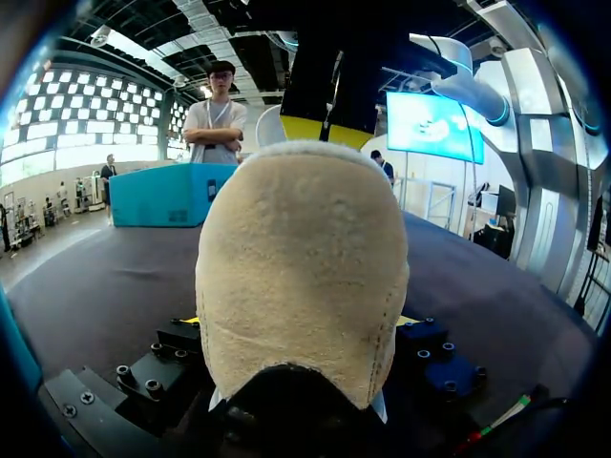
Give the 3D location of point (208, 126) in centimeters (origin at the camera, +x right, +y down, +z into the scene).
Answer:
(-61.7, -69.6, 107.2)

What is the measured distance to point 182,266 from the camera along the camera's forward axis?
0.23m

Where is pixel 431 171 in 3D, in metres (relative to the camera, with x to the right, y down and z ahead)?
(2.187, -1.073, 2.858)

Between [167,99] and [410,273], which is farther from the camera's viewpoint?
[167,99]

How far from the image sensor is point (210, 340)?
2.05 inches

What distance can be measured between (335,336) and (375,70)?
0.11m

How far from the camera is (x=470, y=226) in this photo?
7.332 ft

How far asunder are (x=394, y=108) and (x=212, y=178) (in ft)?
6.33

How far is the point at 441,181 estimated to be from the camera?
9.009 feet

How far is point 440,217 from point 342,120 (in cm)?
351.1

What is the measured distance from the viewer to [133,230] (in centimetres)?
35.7

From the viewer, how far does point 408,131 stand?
1578mm

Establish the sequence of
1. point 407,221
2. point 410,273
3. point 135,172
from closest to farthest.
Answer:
1. point 410,273
2. point 135,172
3. point 407,221

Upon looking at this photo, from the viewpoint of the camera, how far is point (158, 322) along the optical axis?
0.13 meters

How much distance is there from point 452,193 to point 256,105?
5930 mm

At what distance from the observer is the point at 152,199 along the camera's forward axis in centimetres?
36.5

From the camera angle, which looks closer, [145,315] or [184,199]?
[145,315]

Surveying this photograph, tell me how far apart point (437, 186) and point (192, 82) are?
6.92m

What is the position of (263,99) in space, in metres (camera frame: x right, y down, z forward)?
(-1.305, -4.290, 5.350)

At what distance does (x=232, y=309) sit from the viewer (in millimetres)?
50

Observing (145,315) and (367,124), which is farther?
(145,315)

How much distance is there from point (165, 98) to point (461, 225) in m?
8.26

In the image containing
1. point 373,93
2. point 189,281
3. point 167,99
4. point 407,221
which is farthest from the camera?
point 167,99
